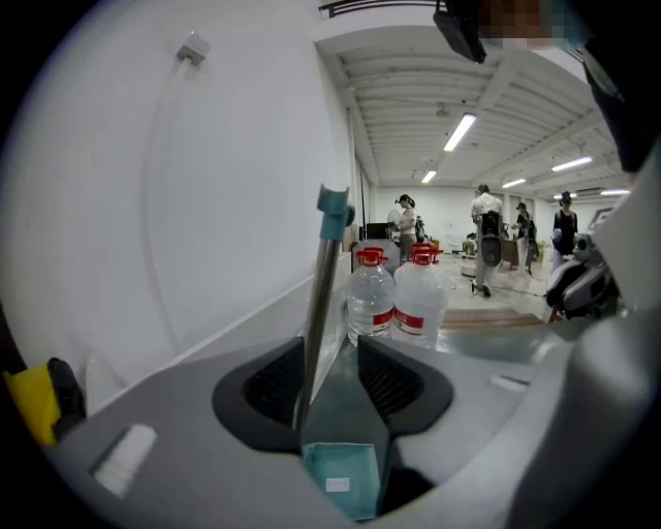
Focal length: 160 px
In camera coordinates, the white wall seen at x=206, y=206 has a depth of 32 centimetres.
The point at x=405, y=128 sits 217 centimetres from the camera.
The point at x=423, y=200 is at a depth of 500 centimetres.
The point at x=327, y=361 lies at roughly 65 centimetres from the camera.
